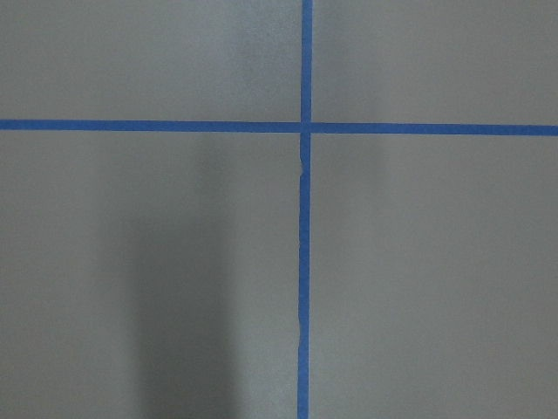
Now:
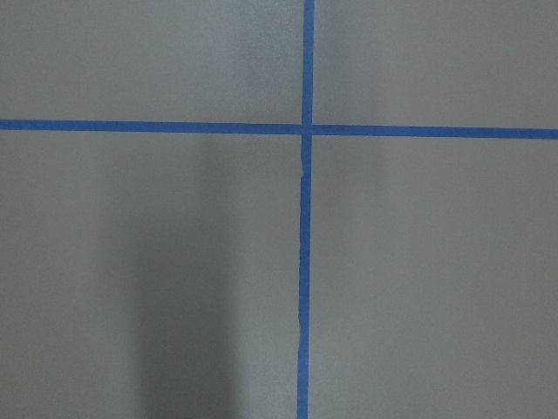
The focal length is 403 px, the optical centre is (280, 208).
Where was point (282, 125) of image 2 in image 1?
[280, 123]
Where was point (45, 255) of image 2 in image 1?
[45, 255]
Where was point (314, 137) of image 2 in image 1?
[313, 135]
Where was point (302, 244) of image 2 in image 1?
[301, 243]
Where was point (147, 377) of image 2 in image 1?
[148, 376]
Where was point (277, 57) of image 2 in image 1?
[276, 54]
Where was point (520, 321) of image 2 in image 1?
[520, 319]
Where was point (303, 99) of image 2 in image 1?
[302, 97]
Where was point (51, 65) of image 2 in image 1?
[49, 64]
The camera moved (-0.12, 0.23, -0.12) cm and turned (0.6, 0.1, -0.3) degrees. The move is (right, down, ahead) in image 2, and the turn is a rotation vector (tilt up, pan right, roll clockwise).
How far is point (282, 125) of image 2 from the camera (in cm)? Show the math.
Same point in image 1: (280, 123)
Lens distortion: small
With the camera's turn undone = (280, 123) rotated by (-0.6, -0.1, 0.3) degrees = (280, 127)
Parallax in x = 280 - 282 = -2 px, too small to triangulate
Estimated depth ≈ 37.5 cm
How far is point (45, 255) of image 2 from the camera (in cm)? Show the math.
Same point in image 1: (45, 255)
Lens distortion: small
With the camera's turn undone = (45, 255) rotated by (-0.6, -0.1, 0.3) degrees = (44, 258)
Parallax in y = 258 - 255 = 3 px, too small to triangulate
Estimated depth ≈ 37.1 cm
